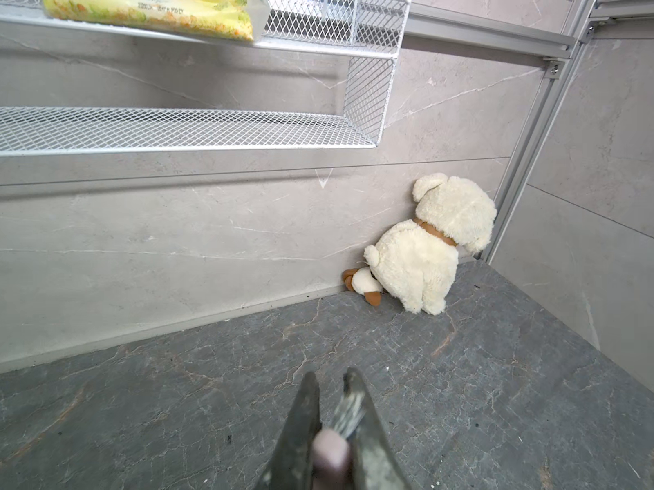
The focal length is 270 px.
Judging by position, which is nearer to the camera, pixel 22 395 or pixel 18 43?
pixel 18 43

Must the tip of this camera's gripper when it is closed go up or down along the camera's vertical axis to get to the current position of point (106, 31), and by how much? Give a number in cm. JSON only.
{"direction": "up", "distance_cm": 17.9}

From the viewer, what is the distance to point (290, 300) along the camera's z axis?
0.521m

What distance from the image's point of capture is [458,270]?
0.624m

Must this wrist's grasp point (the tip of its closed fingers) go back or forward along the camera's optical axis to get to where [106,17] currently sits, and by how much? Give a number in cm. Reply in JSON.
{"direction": "forward", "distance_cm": 7.7}

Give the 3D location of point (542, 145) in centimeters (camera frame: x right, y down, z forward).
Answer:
(44.3, -19.3, 54.7)

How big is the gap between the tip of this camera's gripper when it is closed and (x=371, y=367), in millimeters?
344

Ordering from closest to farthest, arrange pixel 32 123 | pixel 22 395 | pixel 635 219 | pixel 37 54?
pixel 32 123, pixel 37 54, pixel 22 395, pixel 635 219

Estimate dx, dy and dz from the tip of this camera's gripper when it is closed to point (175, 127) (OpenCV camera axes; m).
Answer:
(-0.149, -0.154, 0.169)

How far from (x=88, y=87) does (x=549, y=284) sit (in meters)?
0.819

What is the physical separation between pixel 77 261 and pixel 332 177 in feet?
1.201

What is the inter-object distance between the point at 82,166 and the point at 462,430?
0.545 meters

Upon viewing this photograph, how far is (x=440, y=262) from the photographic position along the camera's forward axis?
0.463m

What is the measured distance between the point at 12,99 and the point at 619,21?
0.818 metres

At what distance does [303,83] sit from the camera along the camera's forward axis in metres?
0.357

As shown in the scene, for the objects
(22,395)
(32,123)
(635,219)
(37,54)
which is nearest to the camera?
(32,123)

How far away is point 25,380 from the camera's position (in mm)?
363

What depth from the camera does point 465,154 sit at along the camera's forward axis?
0.527m

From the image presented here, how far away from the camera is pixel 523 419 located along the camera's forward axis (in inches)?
14.46

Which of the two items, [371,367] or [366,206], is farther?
[366,206]

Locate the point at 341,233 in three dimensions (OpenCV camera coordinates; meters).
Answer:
(0.028, -0.021, 0.511)

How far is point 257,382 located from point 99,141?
12.29 inches

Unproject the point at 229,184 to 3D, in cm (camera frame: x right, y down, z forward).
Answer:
(-13.8, -8.1, 39.0)

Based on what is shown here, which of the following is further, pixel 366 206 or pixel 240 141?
pixel 366 206

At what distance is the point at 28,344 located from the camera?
1.315 ft

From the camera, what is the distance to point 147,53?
28.8cm

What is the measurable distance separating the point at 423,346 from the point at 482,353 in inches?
3.76
